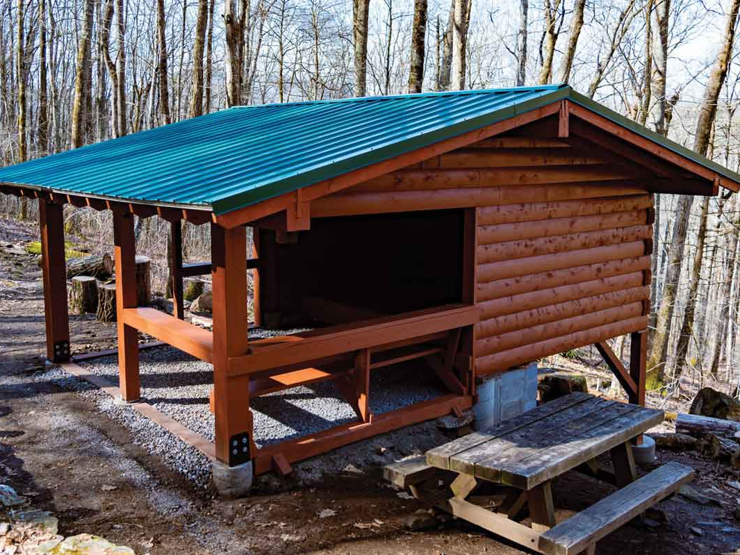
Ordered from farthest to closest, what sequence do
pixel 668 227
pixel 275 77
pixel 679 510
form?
pixel 275 77 > pixel 668 227 > pixel 679 510

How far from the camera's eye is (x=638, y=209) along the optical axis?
8.54 m

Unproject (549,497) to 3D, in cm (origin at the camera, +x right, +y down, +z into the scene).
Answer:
(123, 151, 486)

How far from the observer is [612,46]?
1656 centimetres

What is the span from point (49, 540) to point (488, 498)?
3.13m

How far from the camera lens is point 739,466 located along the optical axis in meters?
7.97

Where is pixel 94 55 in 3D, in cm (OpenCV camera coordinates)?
(-1258, -1013, 3215)

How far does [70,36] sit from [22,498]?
3235cm

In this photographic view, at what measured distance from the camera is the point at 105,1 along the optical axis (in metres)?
18.9

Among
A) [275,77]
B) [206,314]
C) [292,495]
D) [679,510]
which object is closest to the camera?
[292,495]

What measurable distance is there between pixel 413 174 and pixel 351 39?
25221mm

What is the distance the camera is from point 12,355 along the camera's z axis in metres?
8.93

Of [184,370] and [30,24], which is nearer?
[184,370]

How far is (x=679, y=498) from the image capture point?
6.89m

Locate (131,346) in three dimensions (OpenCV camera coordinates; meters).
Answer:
(-2.38, 0.69, 7.01)

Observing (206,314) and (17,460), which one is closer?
(17,460)

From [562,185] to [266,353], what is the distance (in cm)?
393

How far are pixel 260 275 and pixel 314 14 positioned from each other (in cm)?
1776

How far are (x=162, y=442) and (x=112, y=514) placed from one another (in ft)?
3.94

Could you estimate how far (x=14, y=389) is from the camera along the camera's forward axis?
7.59m

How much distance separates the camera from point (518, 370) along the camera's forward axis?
7.47m

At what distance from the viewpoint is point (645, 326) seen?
349 inches

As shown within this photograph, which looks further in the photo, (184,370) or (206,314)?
(206,314)
